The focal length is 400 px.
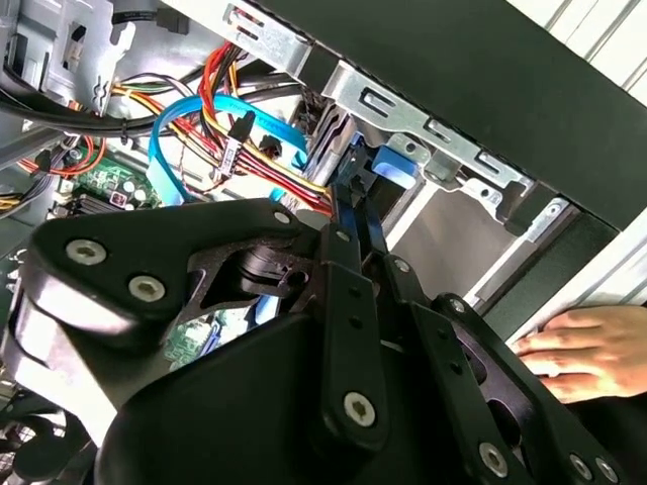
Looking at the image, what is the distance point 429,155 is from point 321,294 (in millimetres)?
84

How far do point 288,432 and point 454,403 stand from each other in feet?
0.105

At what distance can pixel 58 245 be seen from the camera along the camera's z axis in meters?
0.068

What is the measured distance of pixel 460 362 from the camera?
8.8 cm

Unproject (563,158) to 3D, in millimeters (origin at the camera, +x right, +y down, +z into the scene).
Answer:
(82, -28, 135)

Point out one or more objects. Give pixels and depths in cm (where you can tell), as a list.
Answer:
- flat blue cable (158, 154)
- disk (393, 167): 14.6 cm

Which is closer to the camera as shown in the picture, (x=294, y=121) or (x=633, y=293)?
(x=294, y=121)

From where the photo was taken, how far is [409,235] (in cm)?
30.5

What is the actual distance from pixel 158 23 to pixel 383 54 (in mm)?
210

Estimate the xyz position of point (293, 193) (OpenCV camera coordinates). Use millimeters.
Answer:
(-11, -18, 157)

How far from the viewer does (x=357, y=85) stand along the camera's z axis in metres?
0.128

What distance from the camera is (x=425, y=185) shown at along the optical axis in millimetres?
161

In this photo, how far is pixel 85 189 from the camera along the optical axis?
30.7cm

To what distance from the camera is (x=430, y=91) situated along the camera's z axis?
12.5 cm

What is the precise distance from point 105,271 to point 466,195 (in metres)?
0.222

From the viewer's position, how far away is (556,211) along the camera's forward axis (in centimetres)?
15.1

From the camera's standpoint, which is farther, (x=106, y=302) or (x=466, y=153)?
(x=466, y=153)
